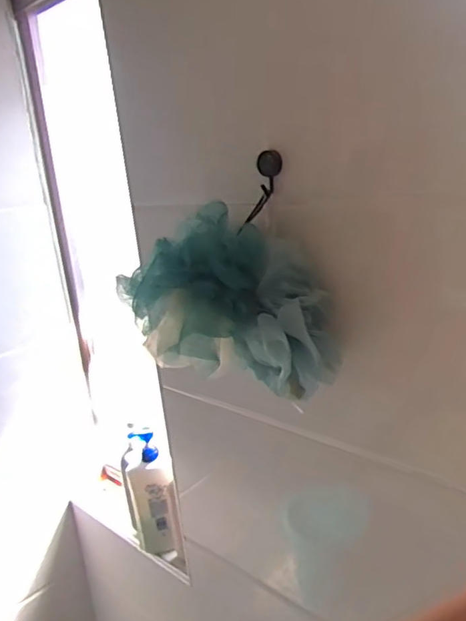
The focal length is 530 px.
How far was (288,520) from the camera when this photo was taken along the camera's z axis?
2.00 m

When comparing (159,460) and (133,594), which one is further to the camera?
(133,594)

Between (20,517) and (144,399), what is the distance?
431 mm

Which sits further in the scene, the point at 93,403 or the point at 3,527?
the point at 93,403

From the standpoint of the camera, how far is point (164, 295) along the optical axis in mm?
594

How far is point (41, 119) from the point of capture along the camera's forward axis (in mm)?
1203

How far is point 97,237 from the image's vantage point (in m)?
1.36

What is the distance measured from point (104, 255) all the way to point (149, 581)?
848mm

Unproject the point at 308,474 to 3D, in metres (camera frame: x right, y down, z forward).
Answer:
(0.282, 0.615, 2.002)

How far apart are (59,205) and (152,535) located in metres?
0.77

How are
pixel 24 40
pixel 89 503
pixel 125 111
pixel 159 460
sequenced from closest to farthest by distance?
1. pixel 125 111
2. pixel 159 460
3. pixel 24 40
4. pixel 89 503

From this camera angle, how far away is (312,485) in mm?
2006

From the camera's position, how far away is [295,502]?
78.58 inches

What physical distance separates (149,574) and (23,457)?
47.9 centimetres

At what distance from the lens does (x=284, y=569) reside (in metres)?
2.13

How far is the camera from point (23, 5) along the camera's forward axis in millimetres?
1153

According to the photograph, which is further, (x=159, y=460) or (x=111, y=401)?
(x=111, y=401)

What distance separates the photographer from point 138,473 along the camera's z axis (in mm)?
1060

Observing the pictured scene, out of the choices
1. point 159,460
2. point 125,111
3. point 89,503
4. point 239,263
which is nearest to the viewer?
point 239,263

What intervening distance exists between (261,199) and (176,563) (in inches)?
32.06

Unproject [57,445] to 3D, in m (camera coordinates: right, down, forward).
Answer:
(-0.408, 0.314, 1.244)

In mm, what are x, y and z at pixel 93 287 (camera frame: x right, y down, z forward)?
(-340, -57, 1311)

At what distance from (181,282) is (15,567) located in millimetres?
1024
